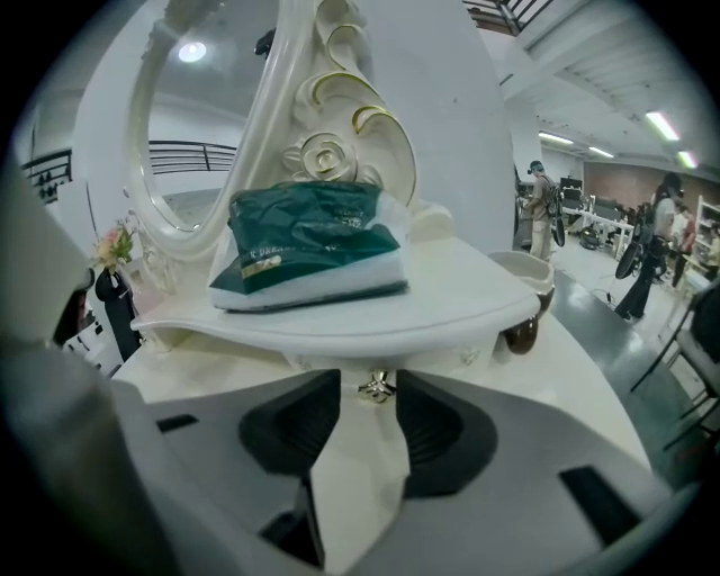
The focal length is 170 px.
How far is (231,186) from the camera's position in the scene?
161 mm

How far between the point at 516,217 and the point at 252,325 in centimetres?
33.8

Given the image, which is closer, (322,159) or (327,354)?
(327,354)

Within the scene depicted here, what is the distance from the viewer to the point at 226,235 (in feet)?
0.429

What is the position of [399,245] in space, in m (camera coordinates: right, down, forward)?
(0.019, -0.021, 0.087)

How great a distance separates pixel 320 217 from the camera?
114 millimetres

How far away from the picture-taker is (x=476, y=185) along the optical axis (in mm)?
173

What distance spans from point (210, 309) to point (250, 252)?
0.359 ft

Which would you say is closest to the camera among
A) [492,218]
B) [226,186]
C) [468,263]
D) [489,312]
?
[489,312]

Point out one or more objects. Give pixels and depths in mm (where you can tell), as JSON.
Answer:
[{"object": "small raised shelf", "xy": [450, 303], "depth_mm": 83}, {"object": "green tissue packet", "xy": [311, 248], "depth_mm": 92}, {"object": "gold knob", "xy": [377, 387]}]

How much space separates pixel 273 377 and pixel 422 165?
12.07 inches

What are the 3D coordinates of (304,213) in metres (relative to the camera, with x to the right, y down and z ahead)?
(-0.044, -0.053, 0.115)

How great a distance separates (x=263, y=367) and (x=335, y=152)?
258 millimetres

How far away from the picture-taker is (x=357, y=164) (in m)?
0.140

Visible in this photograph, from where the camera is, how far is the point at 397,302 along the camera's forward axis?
9.3cm

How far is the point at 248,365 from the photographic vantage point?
7.61 inches

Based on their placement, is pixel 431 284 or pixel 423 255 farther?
pixel 423 255

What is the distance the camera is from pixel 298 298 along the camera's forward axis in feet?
0.312
